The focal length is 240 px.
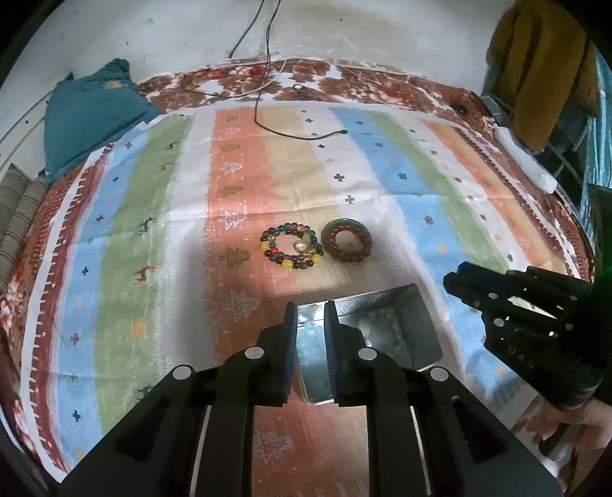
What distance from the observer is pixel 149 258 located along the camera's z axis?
0.907 ft

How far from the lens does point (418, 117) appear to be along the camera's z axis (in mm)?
671

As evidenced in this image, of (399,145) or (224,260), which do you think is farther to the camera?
(399,145)

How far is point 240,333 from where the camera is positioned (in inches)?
9.46

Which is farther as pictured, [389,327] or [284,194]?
[284,194]

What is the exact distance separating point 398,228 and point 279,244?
192 mm

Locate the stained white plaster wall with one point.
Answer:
(344, 27)

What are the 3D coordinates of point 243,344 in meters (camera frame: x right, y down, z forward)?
(-0.073, 0.100, 0.234)

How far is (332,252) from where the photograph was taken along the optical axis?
1.065ft

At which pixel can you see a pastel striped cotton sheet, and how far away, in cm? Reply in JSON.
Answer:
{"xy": [382, 168], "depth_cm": 44.6}

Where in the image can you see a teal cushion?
[91, 114]

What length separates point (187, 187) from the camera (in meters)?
0.353

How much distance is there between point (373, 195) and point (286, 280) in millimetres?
219

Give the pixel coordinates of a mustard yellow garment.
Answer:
(542, 61)

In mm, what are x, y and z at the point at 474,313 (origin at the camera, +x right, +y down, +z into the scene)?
(251, 93, 288)

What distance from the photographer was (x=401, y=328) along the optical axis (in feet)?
0.848

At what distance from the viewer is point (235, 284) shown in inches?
10.80

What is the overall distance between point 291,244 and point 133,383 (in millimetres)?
281

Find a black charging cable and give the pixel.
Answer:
[265,77]

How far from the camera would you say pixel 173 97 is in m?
0.552

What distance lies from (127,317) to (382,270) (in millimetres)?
353

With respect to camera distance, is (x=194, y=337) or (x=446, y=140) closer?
(x=194, y=337)
